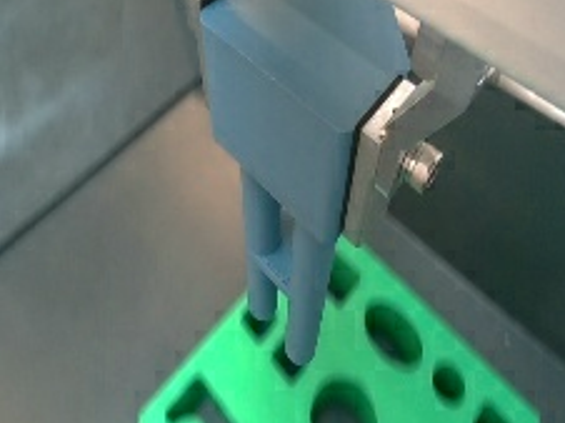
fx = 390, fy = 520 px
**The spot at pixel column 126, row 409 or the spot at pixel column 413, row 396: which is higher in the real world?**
The spot at pixel column 413, row 396

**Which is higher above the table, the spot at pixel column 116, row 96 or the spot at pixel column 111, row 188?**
The spot at pixel column 116, row 96

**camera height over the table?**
38 centimeters

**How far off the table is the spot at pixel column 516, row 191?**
10 centimeters

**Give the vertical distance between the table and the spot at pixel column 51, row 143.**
4 centimeters

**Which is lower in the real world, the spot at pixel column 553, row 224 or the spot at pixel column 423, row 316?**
The spot at pixel column 423, row 316

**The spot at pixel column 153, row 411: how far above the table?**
5 centimeters

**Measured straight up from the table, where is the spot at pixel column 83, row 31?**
9 centimeters

